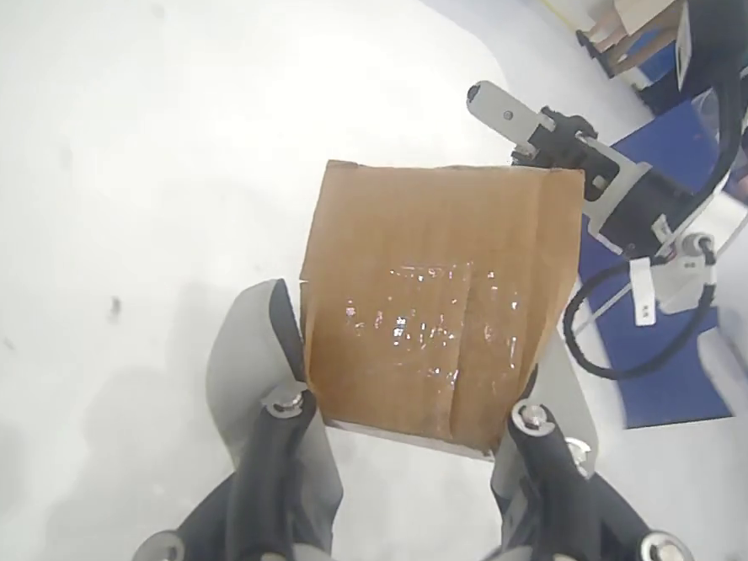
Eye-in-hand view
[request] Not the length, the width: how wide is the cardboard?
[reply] The width of the cardboard is 7.3 centimetres.
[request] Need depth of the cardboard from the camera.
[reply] Seen from the camera, the cardboard lies at a depth of 11.3 centimetres.
